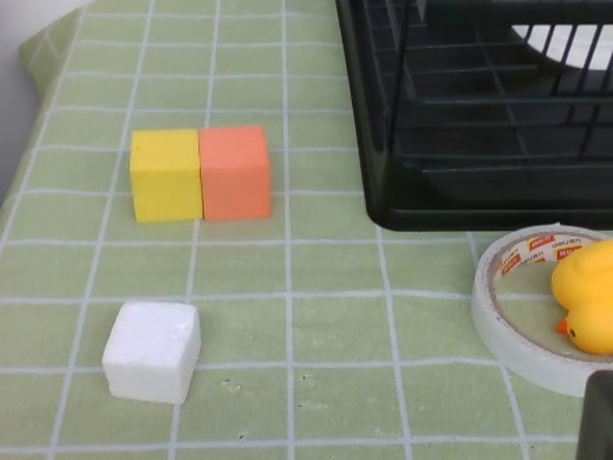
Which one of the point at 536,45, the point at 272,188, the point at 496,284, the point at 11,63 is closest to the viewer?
the point at 496,284

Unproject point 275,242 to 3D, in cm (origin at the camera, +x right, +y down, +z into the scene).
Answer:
(-1.7, 0.7, 45.8)

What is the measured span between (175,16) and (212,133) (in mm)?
221

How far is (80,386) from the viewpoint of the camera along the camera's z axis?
0.382 m

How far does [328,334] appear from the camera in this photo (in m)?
0.408

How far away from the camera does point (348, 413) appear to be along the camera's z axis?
374 mm

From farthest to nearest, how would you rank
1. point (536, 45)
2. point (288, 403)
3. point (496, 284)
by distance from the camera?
point (536, 45), point (496, 284), point (288, 403)

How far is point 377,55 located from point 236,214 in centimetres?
16.6

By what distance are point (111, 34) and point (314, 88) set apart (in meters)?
0.165

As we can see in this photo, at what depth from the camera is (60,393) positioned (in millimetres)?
378

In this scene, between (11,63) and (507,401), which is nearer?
(507,401)

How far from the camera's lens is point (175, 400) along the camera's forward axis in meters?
0.374

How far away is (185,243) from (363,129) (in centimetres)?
13.7

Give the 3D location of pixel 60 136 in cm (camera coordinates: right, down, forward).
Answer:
(-15.3, -5.8, 52.8)

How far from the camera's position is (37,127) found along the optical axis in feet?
1.761

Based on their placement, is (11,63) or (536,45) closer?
(536,45)

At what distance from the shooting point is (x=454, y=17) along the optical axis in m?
0.379

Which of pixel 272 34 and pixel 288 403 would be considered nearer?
pixel 288 403

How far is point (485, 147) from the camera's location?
19.14 inches

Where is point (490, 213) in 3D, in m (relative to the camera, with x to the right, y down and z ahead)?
(0.101, -0.009, 0.461)

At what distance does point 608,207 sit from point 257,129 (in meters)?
0.199

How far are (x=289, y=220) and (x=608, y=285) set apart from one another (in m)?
0.172

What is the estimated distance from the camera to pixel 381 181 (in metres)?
0.463
